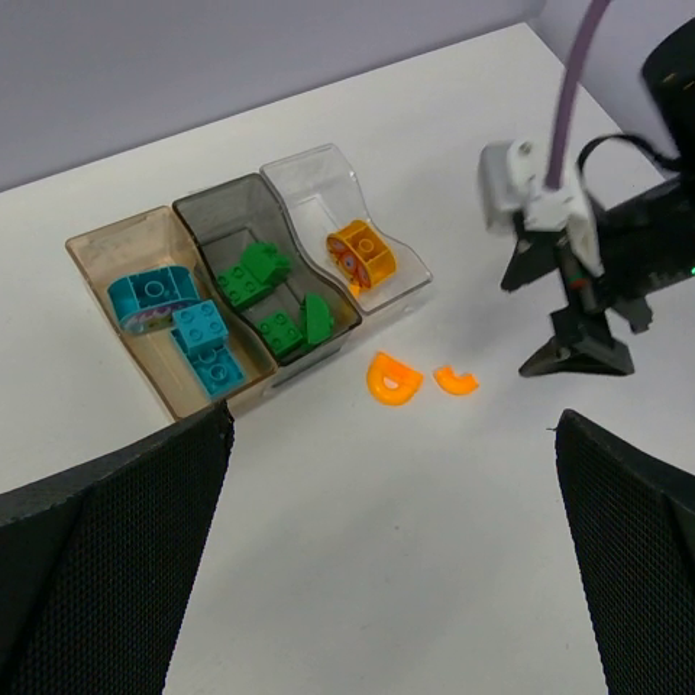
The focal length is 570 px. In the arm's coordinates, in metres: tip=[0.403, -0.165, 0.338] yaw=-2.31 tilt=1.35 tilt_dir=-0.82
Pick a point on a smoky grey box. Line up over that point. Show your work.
Smoky grey box: pixel (228, 203)
Going straight down, the gripper lands at: (266, 554)
Offset right in the image ≈ -0.071 m
Offset up in the image ≈ 0.277 m
Image right, in the arm's axes = (cos(yaw), sin(yaw)) = (cos(-2.31), sin(-2.31)) = (-0.674, -0.739)
Image up, in the arm's axes = (-sin(yaw), cos(yaw)) = (0.739, -0.674)
Move = offset right × image right + offset up × image up = -0.071 × (-0.674, -0.739) + 0.277 × (0.739, -0.674) = (0.253, -0.134) m
Target = tip + move = (0.403, -0.165) + (0.253, -0.134) = (0.656, -0.299) m
Length of the move = √(0.253² + (-0.134)²) = 0.286 m
Lined up already (within 0.02 m)? 0.286 ≥ 0.02, so no
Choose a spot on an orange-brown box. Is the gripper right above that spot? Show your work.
Orange-brown box: pixel (97, 267)
Going straight down, the gripper lands at: (266, 554)
Offset right in the image ≈ -0.158 m
Offset up in the image ≈ 0.201 m
Image right, in the arm's axes = (cos(yaw), sin(yaw)) = (cos(-2.31), sin(-2.31)) = (-0.674, -0.739)
Image up, in the arm's axes = (-sin(yaw), cos(yaw)) = (0.739, -0.674)
Move = offset right × image right + offset up × image up = -0.158 × (-0.674, -0.739) + 0.201 × (0.739, -0.674) = (0.255, -0.019) m
Target = tip + move = (0.403, -0.165) + (0.255, -0.019) = (0.658, -0.184) m
Length of the move = √(0.255² + (-0.019)²) = 0.256 m
Lined up (within 0.02 m)? 0.256 ≥ 0.02, so no
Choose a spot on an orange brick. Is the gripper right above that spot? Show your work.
Orange brick: pixel (359, 254)
Going straight down, the gripper lands at: (266, 554)
Offset right in the image ≈ 0.048 m
Offset up in the image ≈ 0.256 m
Image right, in the arm's axes = (cos(yaw), sin(yaw)) = (cos(-2.31), sin(-2.31)) = (-0.674, -0.739)
Image up, in the arm's axes = (-sin(yaw), cos(yaw)) = (0.739, -0.674)
Move = offset right × image right + offset up × image up = 0.048 × (-0.674, -0.739) + 0.256 × (0.739, -0.674) = (0.157, -0.208) m
Target = tip + move = (0.403, -0.165) + (0.157, -0.208) = (0.560, -0.373) m
Length of the move = √(0.157² + (-0.208)²) = 0.261 m
Lined up (within 0.02 m)? 0.261 ≥ 0.02, so no
